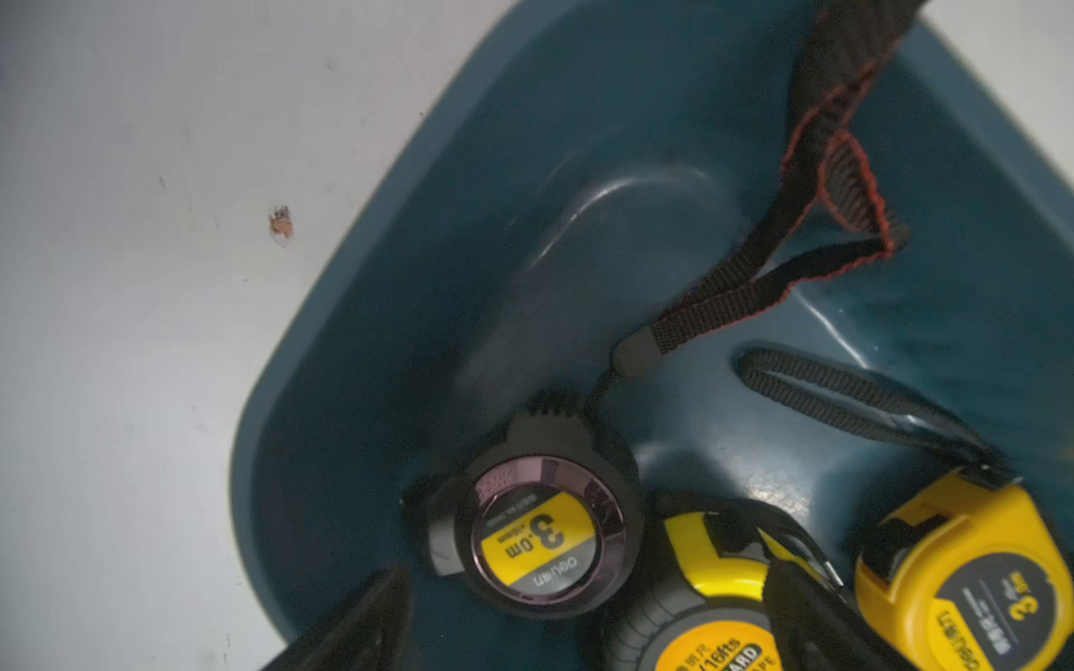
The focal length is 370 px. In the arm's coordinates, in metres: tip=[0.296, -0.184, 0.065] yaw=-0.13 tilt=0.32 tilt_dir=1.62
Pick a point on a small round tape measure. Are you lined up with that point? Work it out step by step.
Small round tape measure: pixel (531, 523)
Going straight down, the gripper lands at: (561, 506)
Gap right in the image ≈ -0.010 m
Gap up in the image ≈ -0.006 m
Image right, in the arm's axes = (cos(yaw), sin(yaw)) = (cos(-0.13), sin(-0.13)) = (0.992, -0.130)
Image up, in the arm's axes = (-sin(yaw), cos(yaw)) = (0.130, 0.992)
Move = gap right × image right + gap up × image up = -0.010 × (0.992, -0.130) + (-0.006) × (0.130, 0.992) = (-0.011, -0.005) m
New position = tip + move = (0.296, -0.184) + (-0.011, -0.005) = (0.285, -0.189) m
Length of the move = √((-0.011)² + (-0.005)²) = 0.012 m
Lined up (within 0.02 m)? 0.012 < 0.02, so yes
